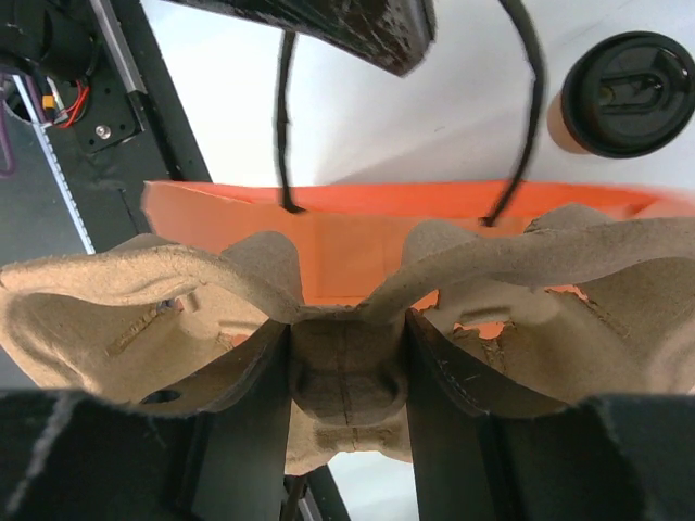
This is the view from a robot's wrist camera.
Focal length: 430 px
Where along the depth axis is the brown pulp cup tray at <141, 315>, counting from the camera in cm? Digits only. 14.3
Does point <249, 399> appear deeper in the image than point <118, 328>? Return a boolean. False
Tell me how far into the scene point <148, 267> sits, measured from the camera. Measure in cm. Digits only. 9.9
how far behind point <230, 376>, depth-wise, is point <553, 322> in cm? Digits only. 5.6
